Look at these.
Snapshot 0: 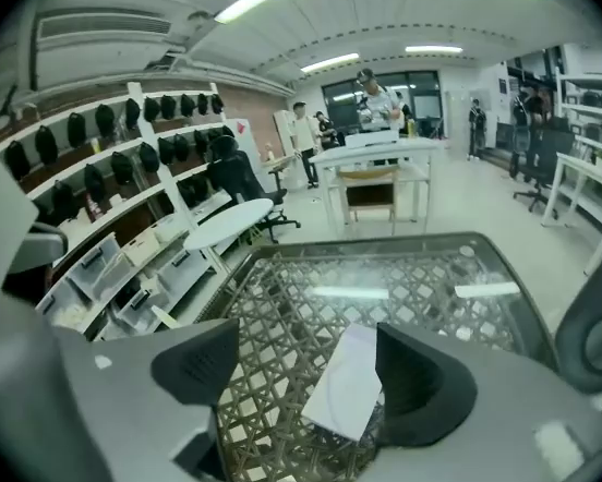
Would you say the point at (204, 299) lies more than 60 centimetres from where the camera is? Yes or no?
yes
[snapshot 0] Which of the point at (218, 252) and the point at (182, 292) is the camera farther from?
the point at (218, 252)
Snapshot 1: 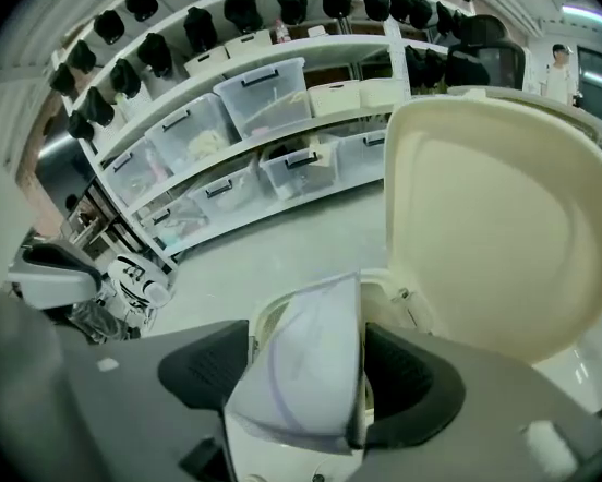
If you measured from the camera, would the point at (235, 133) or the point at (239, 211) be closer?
the point at (235, 133)
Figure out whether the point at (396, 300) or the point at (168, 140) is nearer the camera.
the point at (396, 300)
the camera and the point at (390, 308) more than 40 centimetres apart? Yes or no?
no
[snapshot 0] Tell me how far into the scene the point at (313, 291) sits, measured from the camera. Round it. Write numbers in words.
thirty centimetres
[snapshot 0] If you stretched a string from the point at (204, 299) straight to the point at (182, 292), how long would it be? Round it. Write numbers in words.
twenty centimetres
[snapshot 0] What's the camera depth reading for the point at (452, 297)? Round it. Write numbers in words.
nineteen centimetres
